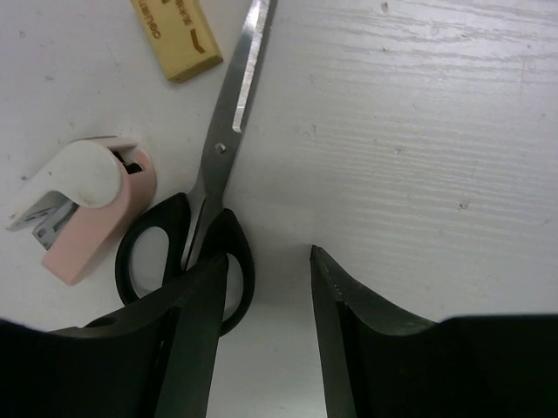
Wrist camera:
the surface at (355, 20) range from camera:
12.6 cm
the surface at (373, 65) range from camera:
12.9 cm
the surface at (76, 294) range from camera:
17.2 cm
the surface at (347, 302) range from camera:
8.6 cm
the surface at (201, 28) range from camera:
12.4 cm
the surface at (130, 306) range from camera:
8.8 cm
